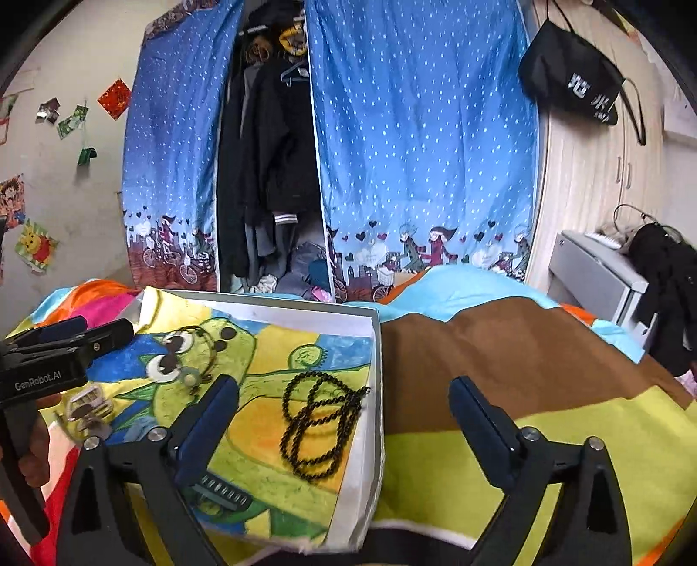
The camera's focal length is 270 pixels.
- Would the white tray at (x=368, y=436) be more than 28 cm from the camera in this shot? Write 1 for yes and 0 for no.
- 0
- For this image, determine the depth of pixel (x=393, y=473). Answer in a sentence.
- I'd estimate 18.0 cm.
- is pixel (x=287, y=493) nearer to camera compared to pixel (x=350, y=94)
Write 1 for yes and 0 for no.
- 1
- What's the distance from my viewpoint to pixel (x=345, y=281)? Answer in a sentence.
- Its depth is about 85.8 cm.
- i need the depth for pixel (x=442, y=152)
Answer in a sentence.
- I'd say 61.8 cm.
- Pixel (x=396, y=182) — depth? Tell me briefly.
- Somewhere near 70.8 cm.
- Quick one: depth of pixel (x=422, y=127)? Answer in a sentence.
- I'd say 60.9 cm.
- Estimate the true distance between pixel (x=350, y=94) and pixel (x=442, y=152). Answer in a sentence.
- They're about 31.6 cm apart.
